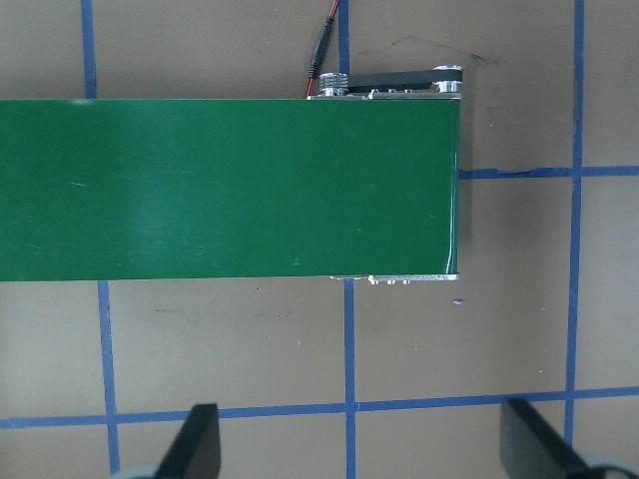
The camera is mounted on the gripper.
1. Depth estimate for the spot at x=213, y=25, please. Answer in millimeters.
439 mm
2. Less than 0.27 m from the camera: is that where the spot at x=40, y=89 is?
No
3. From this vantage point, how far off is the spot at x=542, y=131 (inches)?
18.5 in
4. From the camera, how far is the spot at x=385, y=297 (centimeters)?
47.7 cm
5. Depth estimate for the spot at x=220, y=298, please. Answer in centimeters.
46.7 cm
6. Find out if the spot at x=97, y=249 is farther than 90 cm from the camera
No
